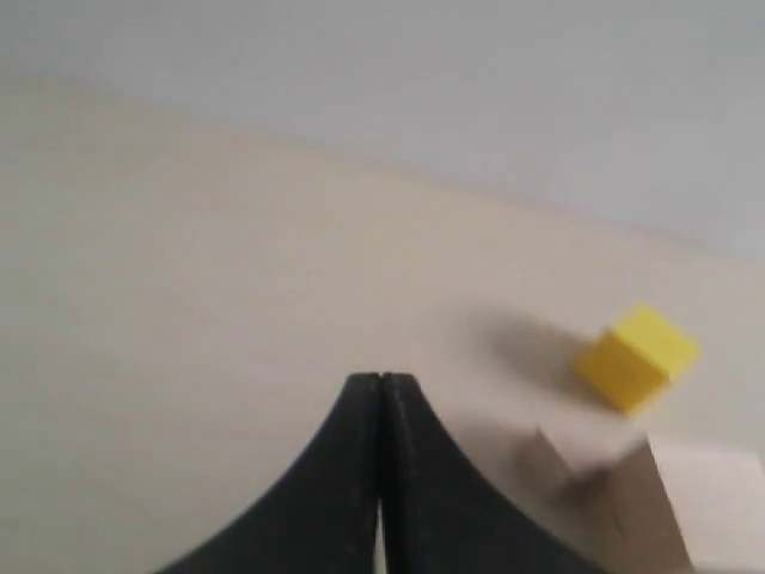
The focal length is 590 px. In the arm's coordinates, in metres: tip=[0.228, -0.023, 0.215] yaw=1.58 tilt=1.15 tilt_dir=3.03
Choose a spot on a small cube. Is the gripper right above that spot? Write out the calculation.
Small cube: at (678, 508)
Spot straight below the gripper: below the image
Error right in the image ≈ 0.208 m
Error up in the image ≈ 0.067 m
Image right, in the arm's axes = (cos(yaw), sin(yaw)) = (cos(1.58), sin(1.58)) = (-0.009, 1.000)
Image up, in the arm's axes = (-sin(yaw), cos(yaw)) = (-1.000, -0.009)
Move = error right × image right + error up × image up = 0.208 × (-0.009, 1.000) + 0.067 × (-1.000, -0.009) = (-0.069, 0.207) m
Goal = tip + move = (0.228, -0.023) + (-0.069, 0.207) = (0.159, 0.184) m
Distance to move = √((-0.069)² + 0.207²) = 0.218 m
Lined up (within 0.02 m)? 0.218 ≥ 0.02, so no
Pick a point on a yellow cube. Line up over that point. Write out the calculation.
Yellow cube: at (641, 352)
Spot straight below the gripper: below the image
Error right in the image ≈ 0.252 m
Error up in the image ≈ 0.199 m
Image right, in the arm's axes = (cos(yaw), sin(yaw)) = (cos(1.58), sin(1.58)) = (-0.009, 1.000)
Image up, in the arm's axes = (-sin(yaw), cos(yaw)) = (-1.000, -0.009)
Move = error right × image right + error up × image up = 0.252 × (-0.009, 1.000) + 0.199 × (-1.000, -0.009) = (-0.201, 0.250) m
Goal = tip + move = (0.228, -0.023) + (-0.201, 0.250) = (0.027, 0.227) m
Distance to move = √((-0.201)² + 0.250²) = 0.321 m
Already lined up (within 0.02 m)? 0.321 ≥ 0.02, so no
